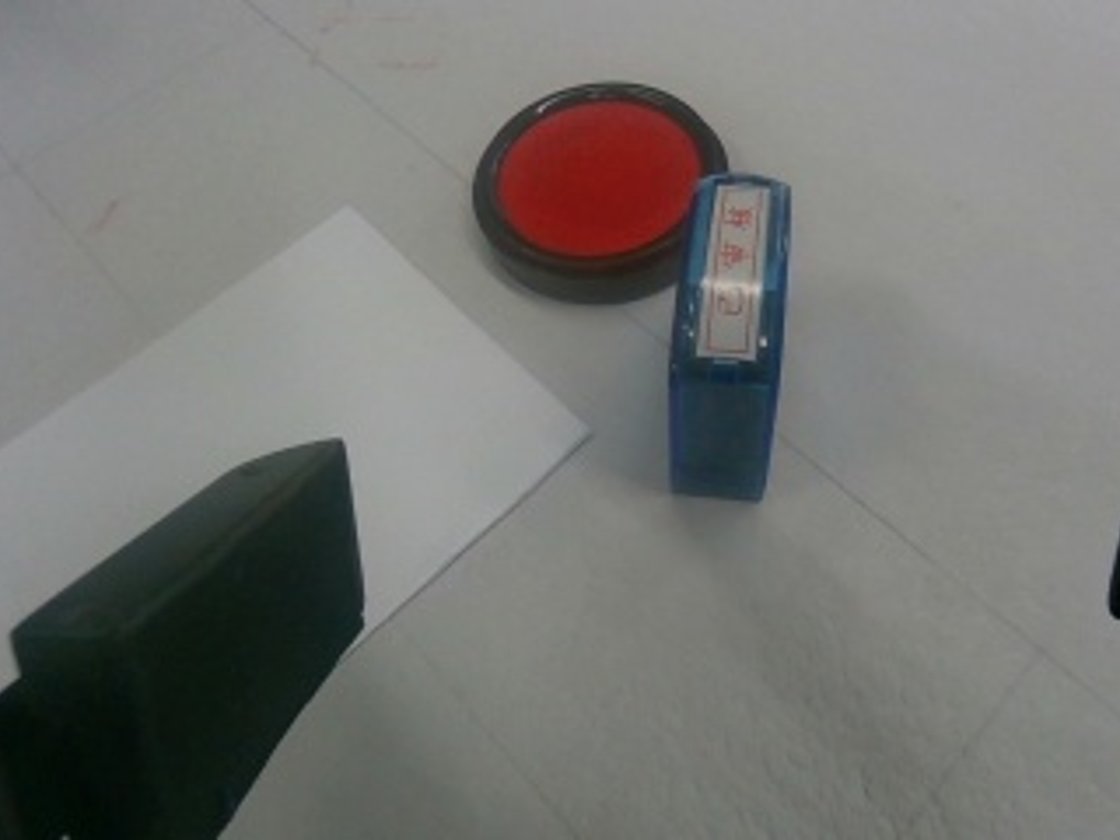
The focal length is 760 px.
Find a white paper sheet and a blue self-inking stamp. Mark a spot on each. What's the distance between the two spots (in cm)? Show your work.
White paper sheet: at (334, 351), depth ≈ 19.9 cm
Blue self-inking stamp: at (733, 285), depth ≈ 13.3 cm
Difference across the image ≈ 9.9 cm
Depth difference = 19.9 - 13.3 = 6.6 cm
Total distance = √(difference across the image² + depth difference²) = √(9.9² + 6.6²) = 11.9 cm
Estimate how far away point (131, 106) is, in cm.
24.5
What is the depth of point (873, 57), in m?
0.237
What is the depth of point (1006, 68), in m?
0.232
